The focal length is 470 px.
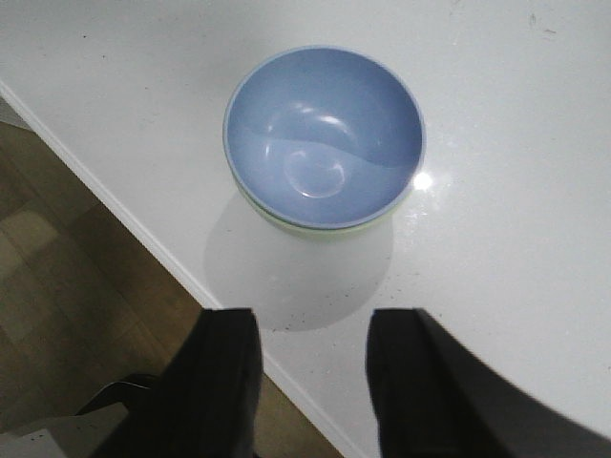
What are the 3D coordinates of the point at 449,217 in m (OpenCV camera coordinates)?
(0.117, -0.001, 0.376)

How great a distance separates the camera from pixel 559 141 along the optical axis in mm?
410

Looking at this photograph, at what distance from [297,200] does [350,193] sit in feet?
0.138

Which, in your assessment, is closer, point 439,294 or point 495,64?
point 439,294

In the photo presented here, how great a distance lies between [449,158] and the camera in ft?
1.323

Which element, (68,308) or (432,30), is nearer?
(432,30)

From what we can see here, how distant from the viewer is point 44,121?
42.4 cm

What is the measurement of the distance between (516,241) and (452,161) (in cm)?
8.4

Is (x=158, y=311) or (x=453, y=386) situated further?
(x=158, y=311)

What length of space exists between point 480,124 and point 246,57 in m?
0.228

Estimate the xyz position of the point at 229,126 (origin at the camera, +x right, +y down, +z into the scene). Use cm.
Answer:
(-5.0, -6.3, 32.5)

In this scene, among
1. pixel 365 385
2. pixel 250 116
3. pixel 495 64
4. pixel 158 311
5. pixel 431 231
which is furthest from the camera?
pixel 158 311

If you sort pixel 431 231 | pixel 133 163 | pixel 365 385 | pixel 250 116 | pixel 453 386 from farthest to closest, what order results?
pixel 133 163 → pixel 431 231 → pixel 250 116 → pixel 365 385 → pixel 453 386

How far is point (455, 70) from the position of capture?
451 millimetres

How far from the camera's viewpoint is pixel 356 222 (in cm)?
30.4

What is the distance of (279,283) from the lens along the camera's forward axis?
0.351m

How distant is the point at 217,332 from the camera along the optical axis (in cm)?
10.1

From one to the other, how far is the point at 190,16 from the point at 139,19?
0.051 metres

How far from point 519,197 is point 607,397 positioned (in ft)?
0.508

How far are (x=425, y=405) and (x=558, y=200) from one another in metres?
0.354

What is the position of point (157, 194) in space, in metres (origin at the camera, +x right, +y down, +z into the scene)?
(-0.120, -0.020, 0.388)

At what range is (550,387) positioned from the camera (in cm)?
31.6

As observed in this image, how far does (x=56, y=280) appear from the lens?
4.018 ft
